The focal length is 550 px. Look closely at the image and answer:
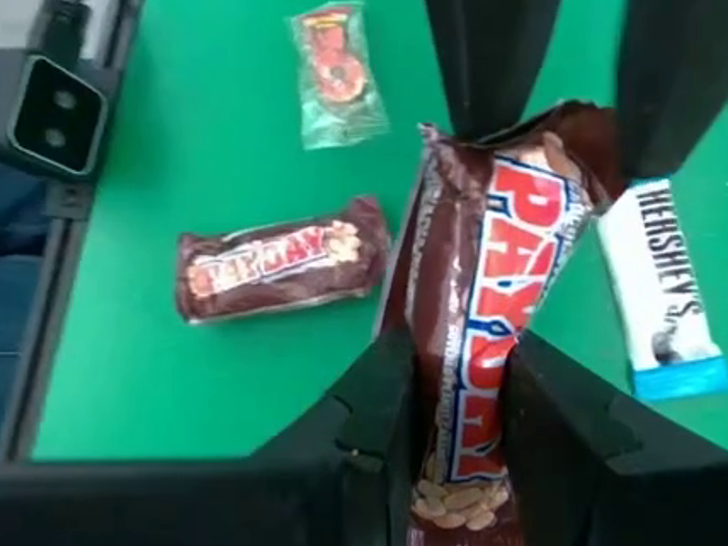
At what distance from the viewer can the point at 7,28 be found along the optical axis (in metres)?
1.40

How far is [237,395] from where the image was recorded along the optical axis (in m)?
0.25

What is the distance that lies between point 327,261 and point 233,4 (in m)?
0.15

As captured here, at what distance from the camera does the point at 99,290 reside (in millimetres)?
271

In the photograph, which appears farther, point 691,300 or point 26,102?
point 26,102

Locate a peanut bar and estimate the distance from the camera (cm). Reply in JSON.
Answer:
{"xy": [494, 300], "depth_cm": 8.6}

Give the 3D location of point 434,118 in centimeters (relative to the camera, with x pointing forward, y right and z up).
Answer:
(24.7, 3.2, 7.0)

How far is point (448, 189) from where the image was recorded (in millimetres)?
92

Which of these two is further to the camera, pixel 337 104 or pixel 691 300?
pixel 337 104

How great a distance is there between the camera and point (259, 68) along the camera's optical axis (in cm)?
27.3

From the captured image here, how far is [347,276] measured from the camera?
0.23 metres

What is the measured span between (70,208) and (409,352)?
248 mm

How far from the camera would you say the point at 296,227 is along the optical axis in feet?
0.77

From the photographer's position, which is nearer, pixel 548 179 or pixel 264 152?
pixel 548 179

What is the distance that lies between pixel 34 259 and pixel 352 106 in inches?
16.40

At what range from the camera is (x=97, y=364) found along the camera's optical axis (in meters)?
0.27

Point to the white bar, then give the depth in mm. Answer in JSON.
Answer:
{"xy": [664, 283], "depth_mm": 208}

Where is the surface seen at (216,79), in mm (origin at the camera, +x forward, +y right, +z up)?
(278, -73, 97)

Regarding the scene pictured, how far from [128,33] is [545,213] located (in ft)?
0.93
